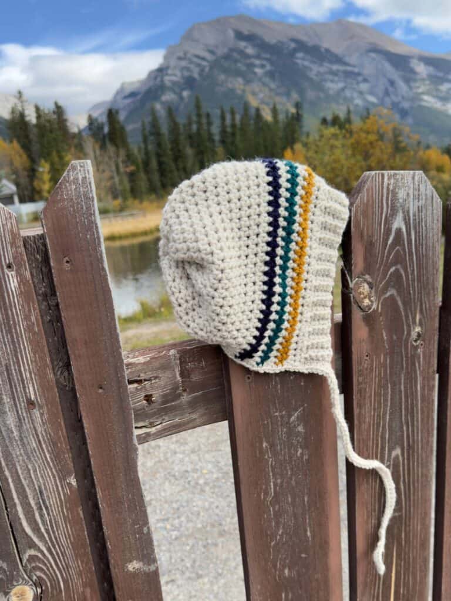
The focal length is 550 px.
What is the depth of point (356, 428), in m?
0.56
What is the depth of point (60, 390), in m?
0.46
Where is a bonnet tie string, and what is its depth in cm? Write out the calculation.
Pixel: (364, 465)
Opposite edges: (330, 368), (384, 571)
Apparent size = √((384 − 330)² + (571 − 368)²) = 210 px
Real size ≈ 21.2 cm
Distance = focal length × real size / apparent size = 550 × 21.2 / 210 = 55.5 cm
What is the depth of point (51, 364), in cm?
45.0
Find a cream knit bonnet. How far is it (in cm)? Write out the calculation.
Pixel: (262, 273)
Opposite edges: (214, 165), (382, 573)
Apparent size = √((382 − 214)² + (573 − 165)²) = 441 px
Real size ≈ 36.9 cm
Distance = focal length × real size / apparent size = 550 × 36.9 / 441 = 46.0 cm
